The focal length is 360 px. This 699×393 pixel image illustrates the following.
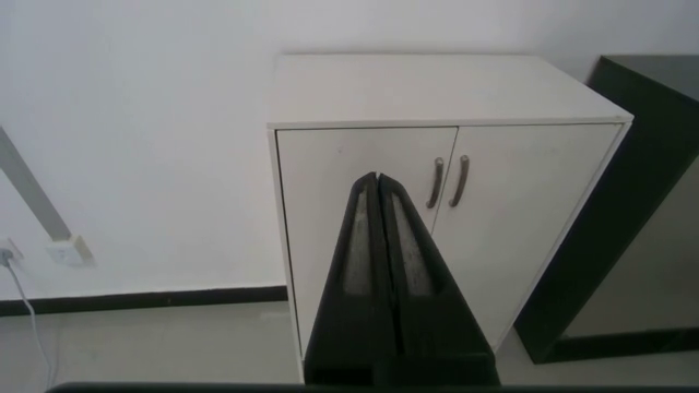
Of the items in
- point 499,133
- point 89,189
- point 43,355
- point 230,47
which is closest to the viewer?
point 499,133

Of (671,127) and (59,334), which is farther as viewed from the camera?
(59,334)

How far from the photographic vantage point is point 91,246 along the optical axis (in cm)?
78.3

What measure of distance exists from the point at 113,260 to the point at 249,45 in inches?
23.62

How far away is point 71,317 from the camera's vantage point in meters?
0.900

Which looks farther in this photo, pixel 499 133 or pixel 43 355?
pixel 43 355

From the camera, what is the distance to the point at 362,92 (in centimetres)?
44.6

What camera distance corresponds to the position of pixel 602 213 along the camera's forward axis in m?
0.631

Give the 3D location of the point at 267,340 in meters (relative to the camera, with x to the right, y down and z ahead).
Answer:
(-0.202, 0.345, 0.883)

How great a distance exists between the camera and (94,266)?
2.701 ft

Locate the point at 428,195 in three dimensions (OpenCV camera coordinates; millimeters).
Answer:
(104, -6, 469)

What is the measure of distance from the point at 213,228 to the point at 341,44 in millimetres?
474

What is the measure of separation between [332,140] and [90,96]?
455 mm

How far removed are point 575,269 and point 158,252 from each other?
0.886 m

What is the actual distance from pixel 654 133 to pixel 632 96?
7.3cm

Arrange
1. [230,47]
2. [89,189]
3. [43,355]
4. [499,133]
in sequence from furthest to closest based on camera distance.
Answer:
[43,355], [89,189], [230,47], [499,133]

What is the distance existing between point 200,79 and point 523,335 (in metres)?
0.906

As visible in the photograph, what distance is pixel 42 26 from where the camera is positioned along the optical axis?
0.512 m

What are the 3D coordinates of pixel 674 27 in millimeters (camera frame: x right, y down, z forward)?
(554, -294, 613)

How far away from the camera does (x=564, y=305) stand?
2.415 ft

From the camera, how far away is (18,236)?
2.449 feet

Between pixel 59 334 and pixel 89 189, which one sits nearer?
pixel 89 189

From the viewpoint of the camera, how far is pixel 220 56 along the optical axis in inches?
22.05
